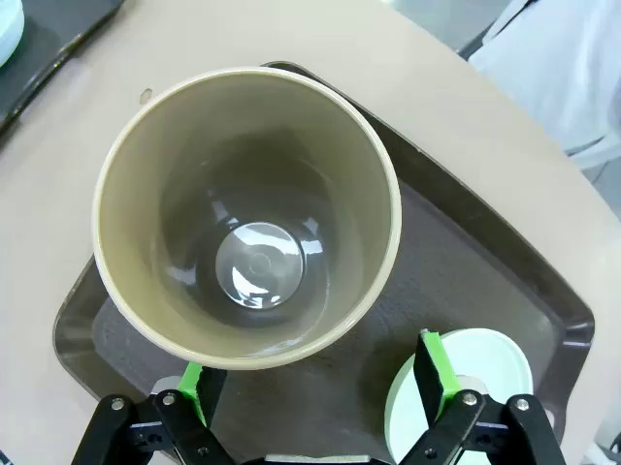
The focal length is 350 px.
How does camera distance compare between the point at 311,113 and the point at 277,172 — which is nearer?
the point at 311,113

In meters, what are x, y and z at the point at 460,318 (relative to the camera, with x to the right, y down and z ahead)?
(0.120, 0.064, 0.261)

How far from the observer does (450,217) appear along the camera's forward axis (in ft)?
0.901

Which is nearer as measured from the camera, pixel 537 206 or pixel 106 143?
pixel 106 143

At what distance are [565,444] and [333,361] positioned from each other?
288mm

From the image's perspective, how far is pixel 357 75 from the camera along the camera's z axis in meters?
0.290

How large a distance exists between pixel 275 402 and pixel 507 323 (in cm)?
20.4

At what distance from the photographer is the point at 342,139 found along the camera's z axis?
0.337 ft

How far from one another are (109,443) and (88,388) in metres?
0.174

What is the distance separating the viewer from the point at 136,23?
0.907ft

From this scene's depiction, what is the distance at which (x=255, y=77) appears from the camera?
0.301 feet

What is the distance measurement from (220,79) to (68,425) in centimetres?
28.9

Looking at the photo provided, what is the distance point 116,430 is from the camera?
2.88 inches

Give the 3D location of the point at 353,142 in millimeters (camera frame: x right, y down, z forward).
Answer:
(12, -28, 100)

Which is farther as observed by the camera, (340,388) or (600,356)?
(600,356)

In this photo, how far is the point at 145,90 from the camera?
0.265 meters

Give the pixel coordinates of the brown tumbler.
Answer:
(248, 214)

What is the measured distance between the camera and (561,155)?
311 millimetres
